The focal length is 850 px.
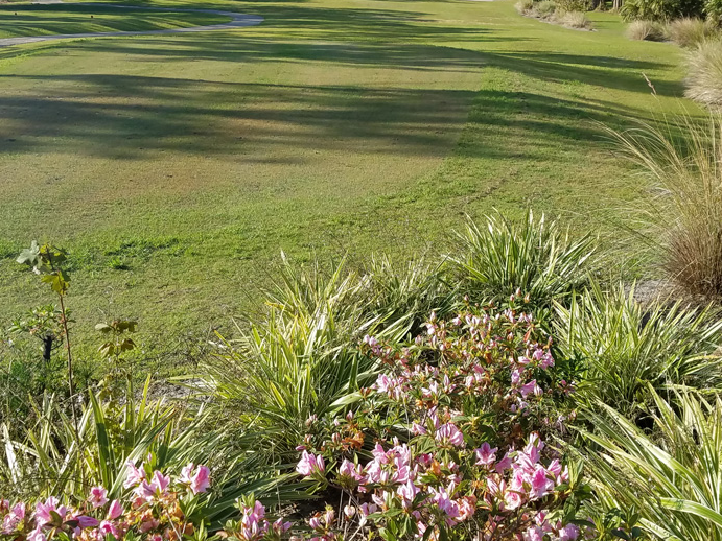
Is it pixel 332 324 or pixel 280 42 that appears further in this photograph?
pixel 280 42

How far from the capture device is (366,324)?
5018 mm

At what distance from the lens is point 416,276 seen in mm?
6106

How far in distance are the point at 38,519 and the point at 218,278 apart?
19.7ft

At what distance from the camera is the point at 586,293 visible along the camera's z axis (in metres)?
5.48

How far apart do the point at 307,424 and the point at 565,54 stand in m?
26.8

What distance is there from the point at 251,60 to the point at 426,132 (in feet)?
30.7

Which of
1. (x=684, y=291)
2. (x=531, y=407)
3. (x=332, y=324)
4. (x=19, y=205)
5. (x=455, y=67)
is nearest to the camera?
(x=531, y=407)

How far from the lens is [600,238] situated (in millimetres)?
7478

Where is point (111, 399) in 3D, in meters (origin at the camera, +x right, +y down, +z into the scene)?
(-1.16, 0.60, 3.86)

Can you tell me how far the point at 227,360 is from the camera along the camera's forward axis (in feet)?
16.3

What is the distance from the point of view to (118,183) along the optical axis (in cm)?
1161

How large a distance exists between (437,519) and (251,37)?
31.0 metres

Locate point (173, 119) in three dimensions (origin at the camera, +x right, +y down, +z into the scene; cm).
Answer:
(-345, -279, 1556)

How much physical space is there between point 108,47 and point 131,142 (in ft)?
42.4

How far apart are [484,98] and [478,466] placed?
16440mm

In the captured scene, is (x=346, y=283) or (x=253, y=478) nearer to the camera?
(x=253, y=478)

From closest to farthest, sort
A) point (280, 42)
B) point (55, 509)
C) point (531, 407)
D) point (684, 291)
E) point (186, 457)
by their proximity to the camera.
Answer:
point (55, 509) < point (186, 457) < point (531, 407) < point (684, 291) < point (280, 42)

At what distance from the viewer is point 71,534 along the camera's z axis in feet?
8.07

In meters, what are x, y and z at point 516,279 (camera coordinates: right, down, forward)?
(1.11, 0.07, 6.21)

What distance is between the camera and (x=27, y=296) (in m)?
7.58

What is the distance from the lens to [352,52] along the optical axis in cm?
2595

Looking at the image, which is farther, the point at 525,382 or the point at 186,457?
the point at 525,382
